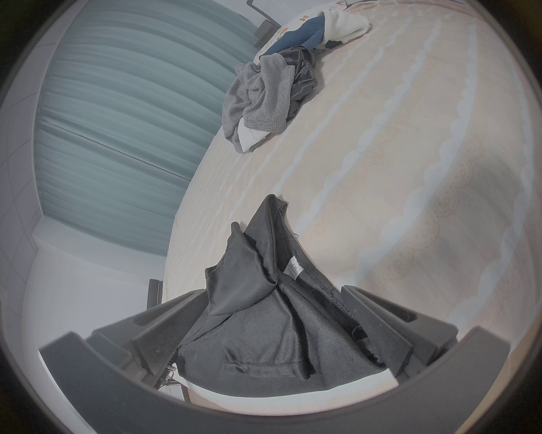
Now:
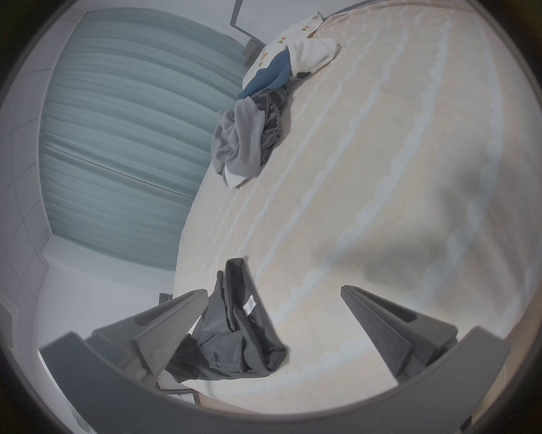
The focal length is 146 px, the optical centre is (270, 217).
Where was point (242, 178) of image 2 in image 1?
[262, 133]
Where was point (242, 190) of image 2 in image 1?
[258, 152]
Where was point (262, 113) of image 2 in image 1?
[292, 67]
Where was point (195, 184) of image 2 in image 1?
[194, 165]
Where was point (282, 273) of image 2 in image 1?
[337, 234]
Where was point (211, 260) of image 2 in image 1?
[212, 235]
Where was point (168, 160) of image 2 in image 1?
[167, 139]
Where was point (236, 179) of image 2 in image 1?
[254, 135]
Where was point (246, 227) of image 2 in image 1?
[268, 186]
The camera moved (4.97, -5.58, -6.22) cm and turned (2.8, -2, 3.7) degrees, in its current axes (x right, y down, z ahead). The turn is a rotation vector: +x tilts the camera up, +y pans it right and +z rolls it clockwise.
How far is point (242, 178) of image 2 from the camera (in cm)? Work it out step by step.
Match in image 1: (262, 133)
Lens distortion: too large to triangulate
Depth by eye ~ 33.2 cm
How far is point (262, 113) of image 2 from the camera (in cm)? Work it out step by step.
Match in image 1: (292, 67)
Lens distortion: too large to triangulate
Depth by eye ~ 28.1 cm
